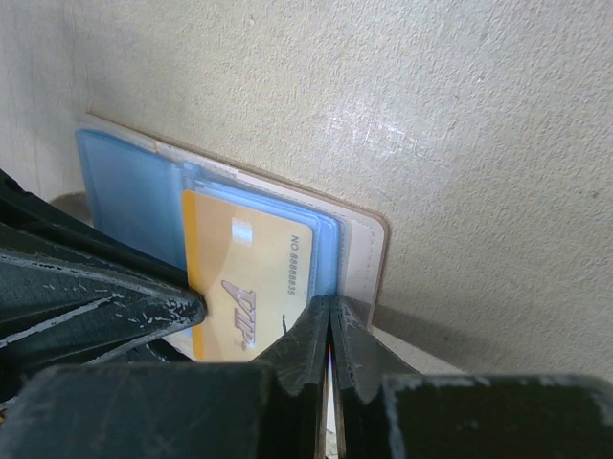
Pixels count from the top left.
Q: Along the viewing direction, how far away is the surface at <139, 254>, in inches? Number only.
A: 6.8
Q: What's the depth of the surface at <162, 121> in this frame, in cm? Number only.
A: 16.9
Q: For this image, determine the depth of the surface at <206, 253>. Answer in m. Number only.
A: 0.168
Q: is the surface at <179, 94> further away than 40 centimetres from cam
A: nope
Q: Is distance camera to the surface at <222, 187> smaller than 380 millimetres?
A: yep
